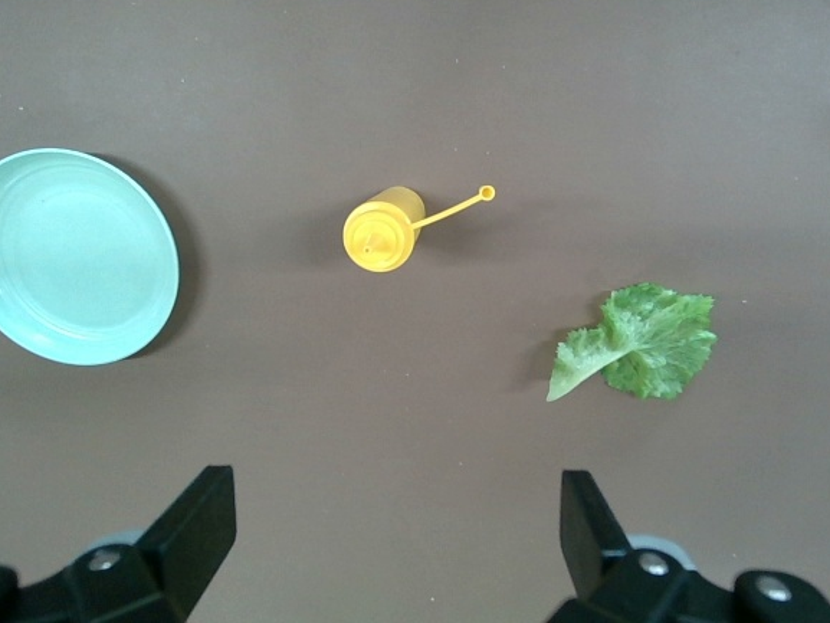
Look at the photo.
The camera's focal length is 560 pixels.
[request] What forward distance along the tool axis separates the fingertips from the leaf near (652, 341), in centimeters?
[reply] 34.1
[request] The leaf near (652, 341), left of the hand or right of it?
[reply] right
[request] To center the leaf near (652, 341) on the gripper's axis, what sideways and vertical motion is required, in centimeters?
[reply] 20.9 right, 3.7 down
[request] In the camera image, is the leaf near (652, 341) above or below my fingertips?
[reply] above
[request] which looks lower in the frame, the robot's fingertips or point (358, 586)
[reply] point (358, 586)
